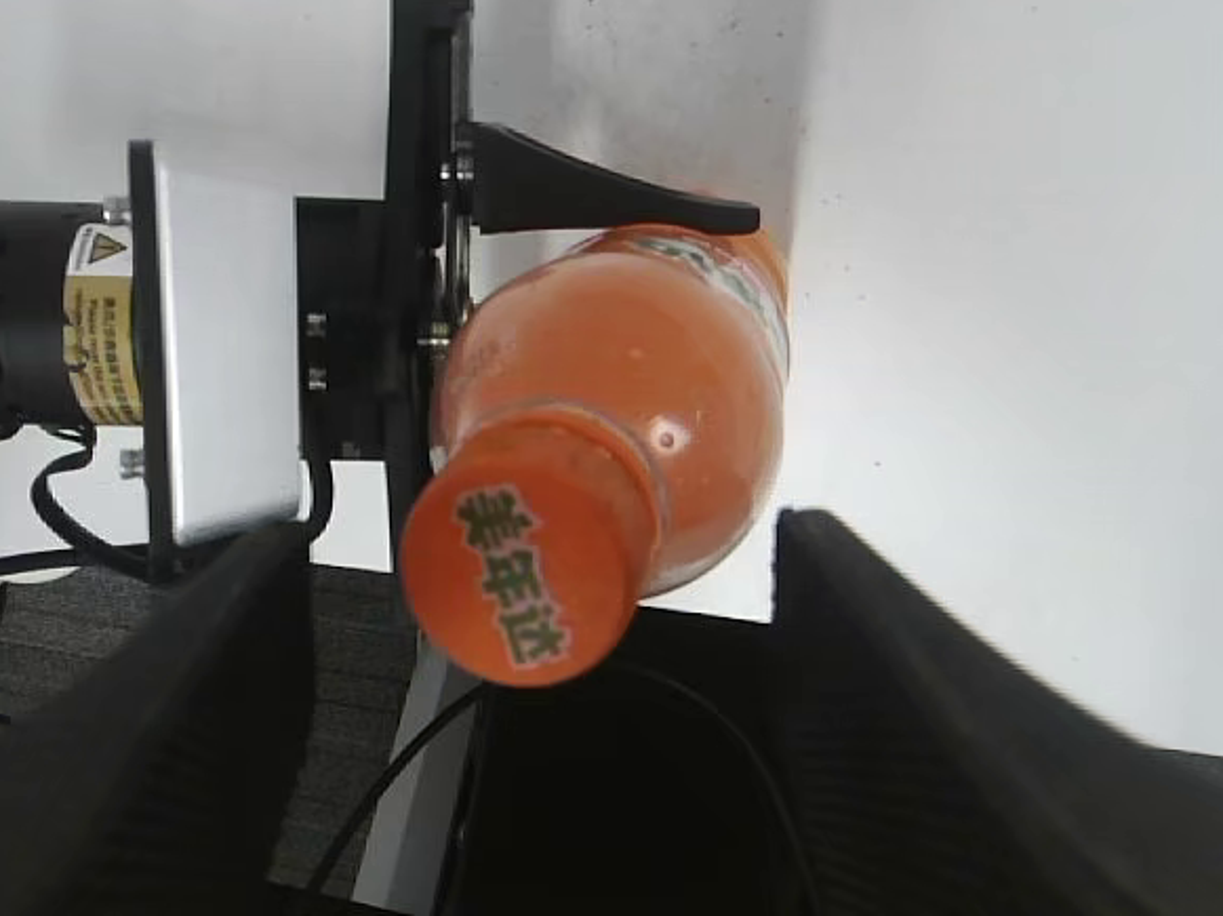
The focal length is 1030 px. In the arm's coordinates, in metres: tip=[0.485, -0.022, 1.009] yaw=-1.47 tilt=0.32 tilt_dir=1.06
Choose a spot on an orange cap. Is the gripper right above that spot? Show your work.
Orange cap: pixel (529, 546)
Going straight down, the gripper lands at: (551, 578)
Gap right in the picture: about -0.004 m
Gap up in the picture: about 0.003 m
Picture right, in the arm's axes = (cos(yaw), sin(yaw)) = (cos(-1.47), sin(-1.47)) = (0.101, -0.995)
Picture up, in the arm's axes = (-sin(yaw), cos(yaw)) = (0.995, 0.101)
Move = gap right * picture right + gap up * picture up = -0.004 * (0.101, -0.995) + 0.003 * (0.995, 0.101) = (0.003, 0.004) m
Target = tip + move = (0.485, -0.022) + (0.003, 0.004) = (0.488, -0.018) m
Length of the move = sqrt(0.003^2 + 0.004^2) = 0.005 m
Lined up (within 0.02 m)? 0.005 < 0.02, so yes
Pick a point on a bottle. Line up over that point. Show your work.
Bottle: pixel (607, 401)
Going straight down, the gripper lands at: (551, 578)
Gap right in the picture: about 0.000 m
Gap up in the picture: about 0.014 m
Picture right, in the arm's axes = (cos(yaw), sin(yaw)) = (cos(-1.47), sin(-1.47)) = (0.101, -0.995)
Picture up, in the arm's axes = (-sin(yaw), cos(yaw)) = (0.995, 0.101)
Move = gap right * picture right + gap up * picture up = 0.000 * (0.101, -0.995) + 0.014 * (0.995, 0.101) = (0.014, 0.001) m
Target = tip + move = (0.485, -0.022) + (0.014, 0.001) = (0.499, -0.021) m
Length of the move = sqrt(0.014^2 + 0.001^2) = 0.014 m
Lined up to begin with (within 0.02 m)? 0.014 < 0.02, so yes
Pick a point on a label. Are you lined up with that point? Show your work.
Label: pixel (97, 285)
Going straight down, the gripper lands at: (551, 578)
Gap right in the picture: about -0.136 m
Gap up in the picture: about 0.015 m
Picture right, in the arm's axes = (cos(yaw), sin(yaw)) = (cos(-1.47), sin(-1.47)) = (0.101, -0.995)
Picture up, in the arm's axes = (-sin(yaw), cos(yaw)) = (0.995, 0.101)
Move = gap right * picture right + gap up * picture up = -0.136 * (0.101, -0.995) + 0.015 * (0.995, 0.101) = (0.001, 0.137) m
Target = tip + move = (0.485, -0.022) + (0.001, 0.137) = (0.486, 0.115) m
Length of the move = sqrt(0.001^2 + 0.137^2) = 0.137 m
Lined up (within 0.02 m)? 0.137 >= 0.02, so no
